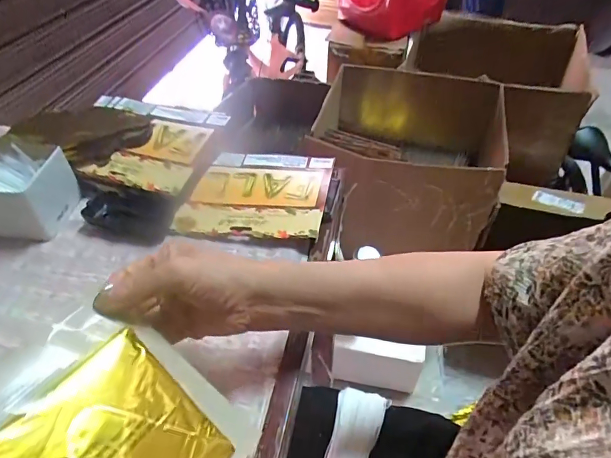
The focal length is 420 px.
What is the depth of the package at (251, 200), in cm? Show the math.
Edge pixels: (177, 210), (322, 217)
Actual size ≈ 19.2 cm
Apparent size = √((322 - 177)² + (217 - 210)²) = 145 px
Depth = focal length · actual size / apparent size = 420 · 19.2 / 145 = 55.6 cm
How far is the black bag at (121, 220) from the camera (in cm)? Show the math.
Edge pixels: (81, 210), (168, 227)
Actual size ≈ 11.2 cm
Apparent size = √((168 - 81)² + (227 - 210)²) = 89 px
Depth = focal length · actual size / apparent size = 420 · 11.2 / 89 = 52.9 cm
